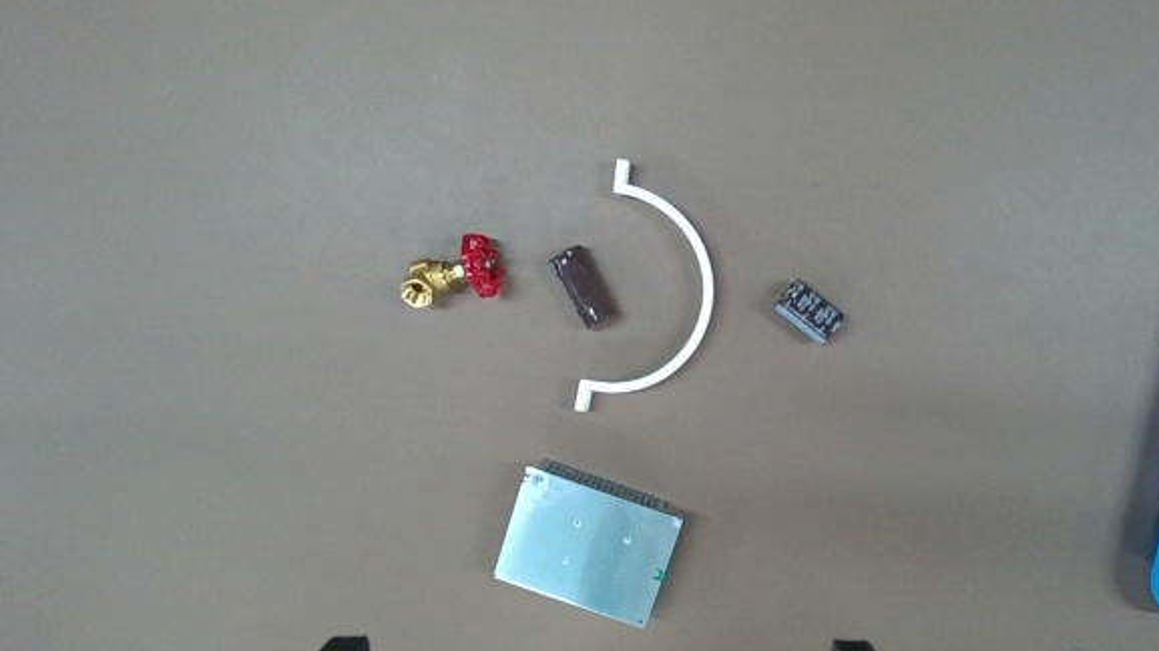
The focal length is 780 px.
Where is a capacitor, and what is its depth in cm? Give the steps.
Pixel: (583, 286)
Edges: (565, 250), (606, 324)
Span in pixels = √((606 - 565)² + (324 - 250)²) = 85 px
True span ≈ 6.5 cm
Distance = focal length · true span / span in pixels = 780 · 6.5 / 85 = 59.6 cm
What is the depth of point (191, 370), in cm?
66.4
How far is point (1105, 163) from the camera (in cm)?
59.0
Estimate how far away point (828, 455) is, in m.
0.636
